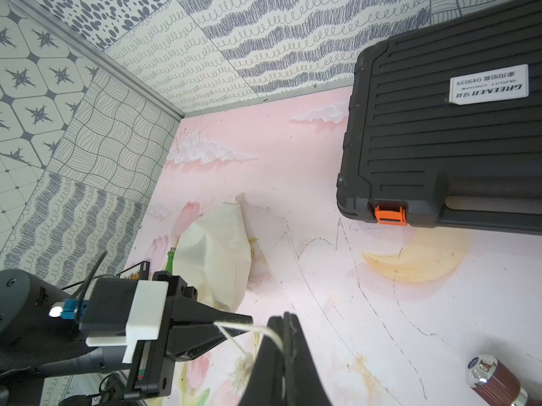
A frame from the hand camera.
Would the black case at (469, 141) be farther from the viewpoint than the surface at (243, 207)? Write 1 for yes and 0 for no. 0
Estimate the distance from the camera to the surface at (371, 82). 13.5 in.
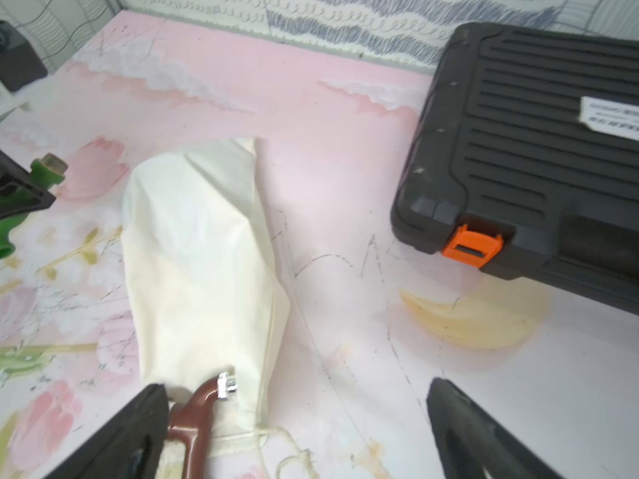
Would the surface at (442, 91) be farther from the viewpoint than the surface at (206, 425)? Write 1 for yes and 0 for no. 1
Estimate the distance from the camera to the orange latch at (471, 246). 10.5 in.
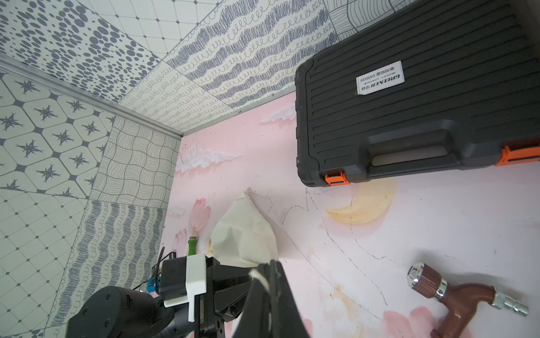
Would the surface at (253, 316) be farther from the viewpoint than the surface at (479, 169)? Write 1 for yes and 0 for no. 0
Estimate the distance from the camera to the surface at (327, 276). 14.6 in.
